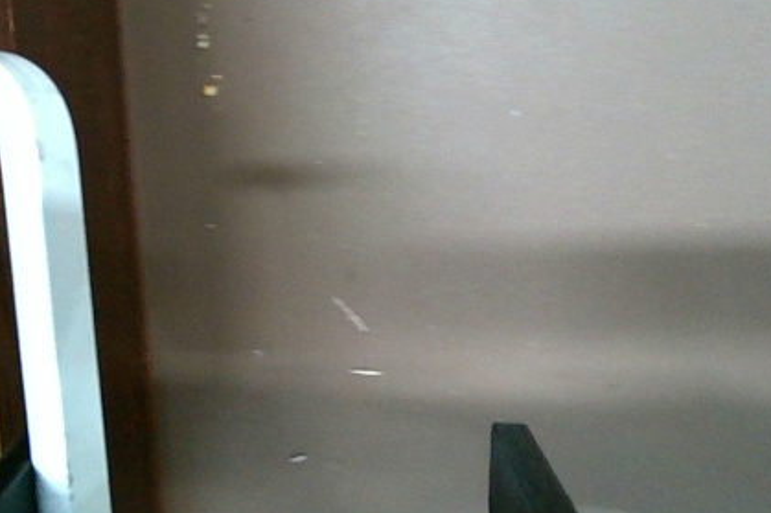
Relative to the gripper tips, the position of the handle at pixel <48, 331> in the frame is higher.
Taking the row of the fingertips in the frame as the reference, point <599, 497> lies below it.
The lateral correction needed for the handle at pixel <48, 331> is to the left.
